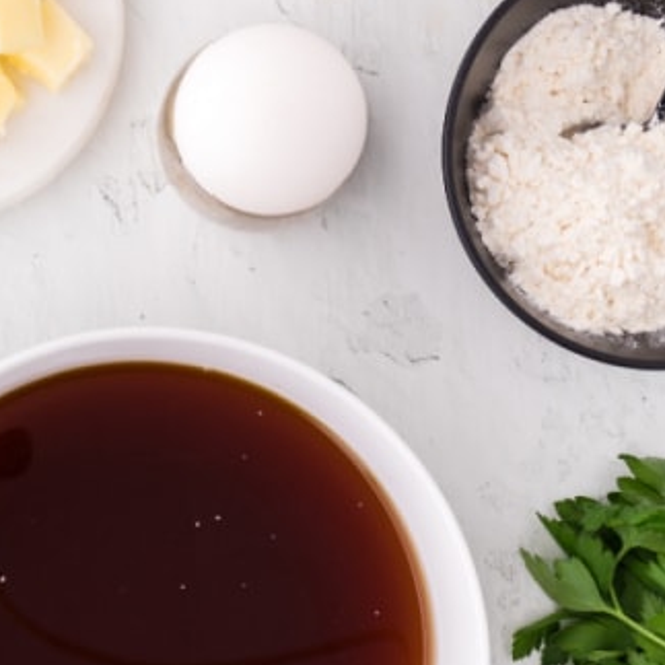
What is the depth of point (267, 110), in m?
0.650
